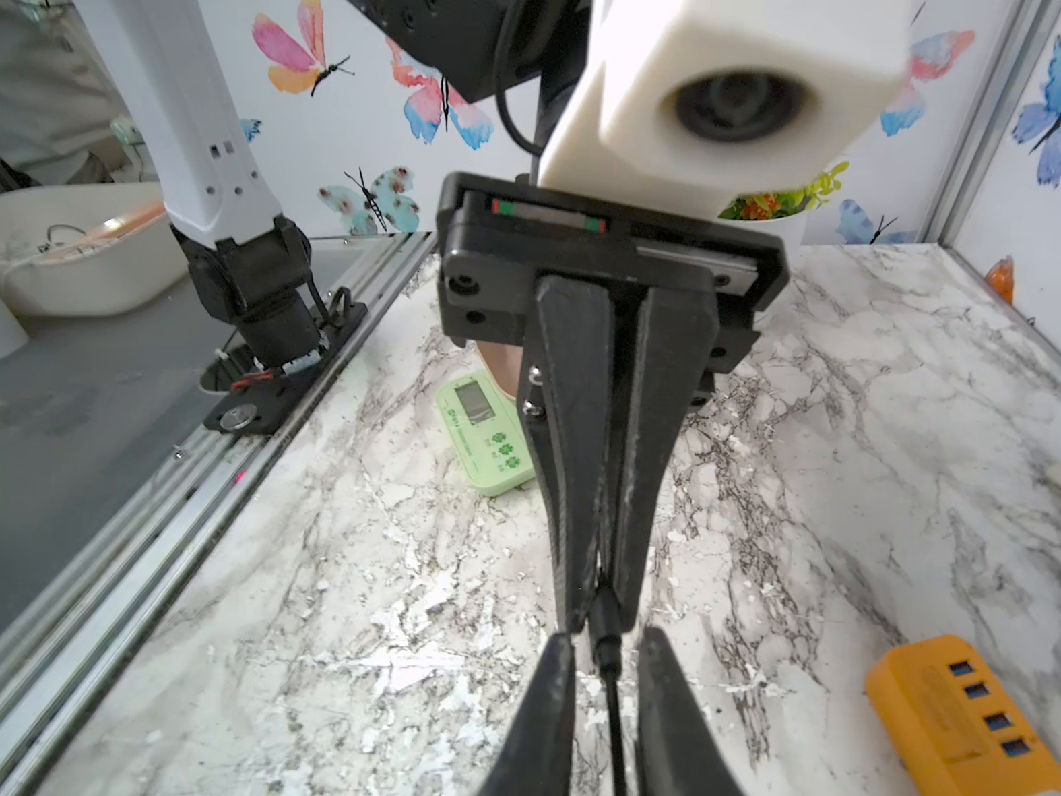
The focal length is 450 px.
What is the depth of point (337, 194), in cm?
68.2
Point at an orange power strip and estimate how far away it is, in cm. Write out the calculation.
Pixel: (979, 762)
Edges: (909, 771), (1011, 699)
Size in pixels = √((1011 − 909)² + (771 − 699)²) = 125 px
True size ≈ 5.8 cm
Distance from the camera = focal length × true size ÷ size in pixels = 450 × 5.8 ÷ 125 = 20.9 cm
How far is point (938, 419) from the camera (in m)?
0.381
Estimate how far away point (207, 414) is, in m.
0.442
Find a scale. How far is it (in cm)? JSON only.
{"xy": [480, 416], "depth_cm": 38.5}
